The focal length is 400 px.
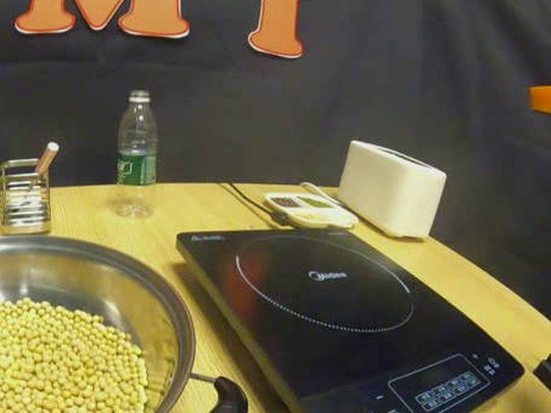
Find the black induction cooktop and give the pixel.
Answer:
[344, 326]

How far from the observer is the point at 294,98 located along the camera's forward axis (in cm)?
102.1

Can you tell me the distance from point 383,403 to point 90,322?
0.251 metres

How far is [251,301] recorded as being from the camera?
13.42 inches

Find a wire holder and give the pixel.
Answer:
[24,194]

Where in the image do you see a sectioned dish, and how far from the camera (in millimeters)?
(310, 208), 754 millimeters

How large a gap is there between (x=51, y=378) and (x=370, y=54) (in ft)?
3.875

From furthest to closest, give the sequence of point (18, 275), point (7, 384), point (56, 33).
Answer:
point (56, 33) → point (18, 275) → point (7, 384)

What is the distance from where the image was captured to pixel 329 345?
30.4cm

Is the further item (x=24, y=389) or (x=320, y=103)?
(x=320, y=103)

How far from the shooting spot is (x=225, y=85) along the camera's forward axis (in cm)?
91.1

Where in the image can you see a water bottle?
(136, 156)

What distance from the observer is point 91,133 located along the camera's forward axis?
31.18 inches

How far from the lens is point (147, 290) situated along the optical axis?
11.11 inches

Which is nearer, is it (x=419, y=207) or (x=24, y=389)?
(x=24, y=389)

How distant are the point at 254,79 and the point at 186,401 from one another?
867 mm

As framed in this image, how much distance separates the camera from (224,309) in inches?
13.04

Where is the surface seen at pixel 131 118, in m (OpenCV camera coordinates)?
(-0.211, -0.165, 0.573)

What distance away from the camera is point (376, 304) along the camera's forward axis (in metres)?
0.391

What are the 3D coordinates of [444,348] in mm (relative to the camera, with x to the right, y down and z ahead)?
(180, 138, 341)

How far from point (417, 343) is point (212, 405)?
206mm

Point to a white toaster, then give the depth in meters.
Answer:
(391,188), 0.738 meters
